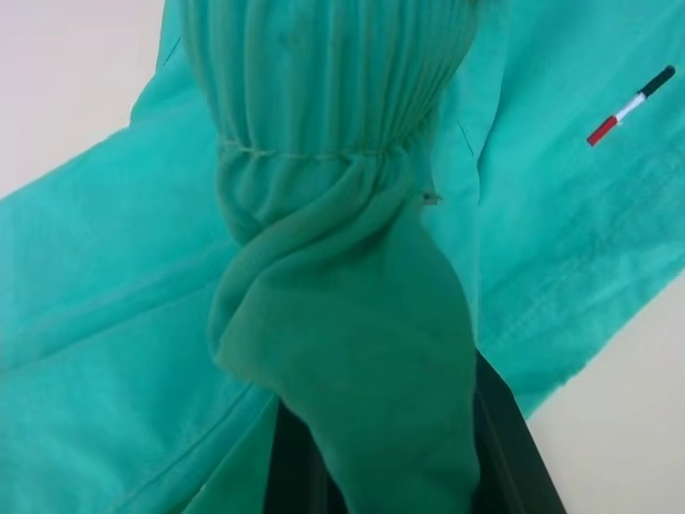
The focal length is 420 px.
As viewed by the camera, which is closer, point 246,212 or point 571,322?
point 246,212

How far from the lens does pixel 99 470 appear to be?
120mm

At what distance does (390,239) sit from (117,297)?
0.345 feet

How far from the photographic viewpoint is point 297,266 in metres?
0.064

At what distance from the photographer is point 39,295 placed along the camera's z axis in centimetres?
13.7

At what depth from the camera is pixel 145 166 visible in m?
0.139

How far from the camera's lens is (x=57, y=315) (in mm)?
135

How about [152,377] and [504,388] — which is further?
[152,377]

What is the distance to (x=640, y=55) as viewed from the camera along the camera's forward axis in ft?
0.427

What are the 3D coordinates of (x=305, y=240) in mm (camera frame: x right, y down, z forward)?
(-6, -3, 66)

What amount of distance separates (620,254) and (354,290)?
11.1 centimetres

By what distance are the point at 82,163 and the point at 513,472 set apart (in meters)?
0.151

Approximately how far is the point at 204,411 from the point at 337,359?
73 mm

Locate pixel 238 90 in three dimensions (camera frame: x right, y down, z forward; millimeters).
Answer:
(-16, -27, 66)

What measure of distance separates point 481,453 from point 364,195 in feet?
0.139

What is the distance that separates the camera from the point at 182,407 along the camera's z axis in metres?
0.119

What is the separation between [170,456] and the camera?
116 mm

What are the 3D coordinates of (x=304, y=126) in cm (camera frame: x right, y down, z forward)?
(-0.6, -2.1, 6.6)

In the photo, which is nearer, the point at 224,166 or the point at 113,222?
the point at 224,166

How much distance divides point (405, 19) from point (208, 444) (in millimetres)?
111

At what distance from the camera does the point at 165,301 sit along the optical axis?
13.2cm
